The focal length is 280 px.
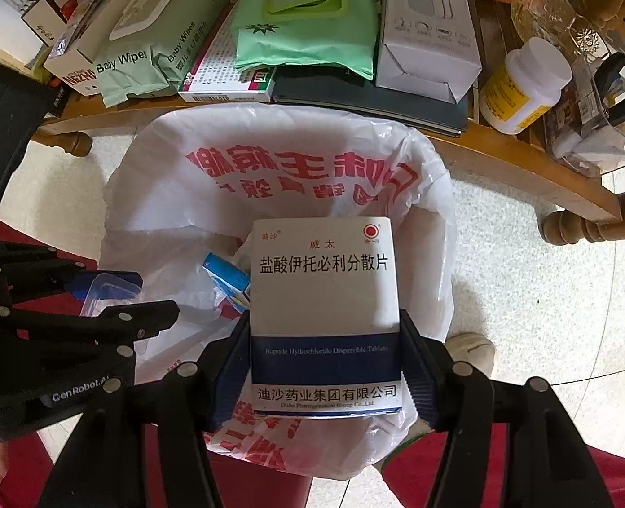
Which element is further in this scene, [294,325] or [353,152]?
[353,152]

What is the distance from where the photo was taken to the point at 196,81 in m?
0.18

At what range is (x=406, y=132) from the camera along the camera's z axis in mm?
134

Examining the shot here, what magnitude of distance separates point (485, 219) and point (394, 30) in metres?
0.31

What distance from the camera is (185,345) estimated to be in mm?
239

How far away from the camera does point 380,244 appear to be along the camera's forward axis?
0.364 feet

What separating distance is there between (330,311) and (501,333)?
371 millimetres

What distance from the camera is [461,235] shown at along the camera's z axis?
0.34 metres

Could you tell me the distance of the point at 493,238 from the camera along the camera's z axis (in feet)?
1.10

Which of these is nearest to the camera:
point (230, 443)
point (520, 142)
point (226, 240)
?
point (230, 443)

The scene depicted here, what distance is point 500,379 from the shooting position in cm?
33.0

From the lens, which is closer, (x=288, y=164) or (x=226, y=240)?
(x=288, y=164)

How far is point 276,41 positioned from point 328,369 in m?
0.18

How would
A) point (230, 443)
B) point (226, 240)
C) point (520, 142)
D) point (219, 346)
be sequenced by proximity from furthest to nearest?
point (226, 240) → point (520, 142) → point (230, 443) → point (219, 346)

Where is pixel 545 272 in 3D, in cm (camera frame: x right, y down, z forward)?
(36.7, 3.2, 32.2)

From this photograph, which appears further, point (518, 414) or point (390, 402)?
point (390, 402)

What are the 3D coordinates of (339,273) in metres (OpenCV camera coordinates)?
(0.010, 0.008, 0.108)

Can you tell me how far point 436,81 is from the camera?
0.14 m

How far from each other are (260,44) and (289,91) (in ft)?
0.15

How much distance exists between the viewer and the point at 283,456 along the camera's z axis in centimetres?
14.4

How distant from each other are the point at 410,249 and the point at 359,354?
83 mm

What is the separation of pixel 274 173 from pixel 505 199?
1.117 ft

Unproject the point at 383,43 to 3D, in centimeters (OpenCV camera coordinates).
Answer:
(4.0, -12.2, 12.2)
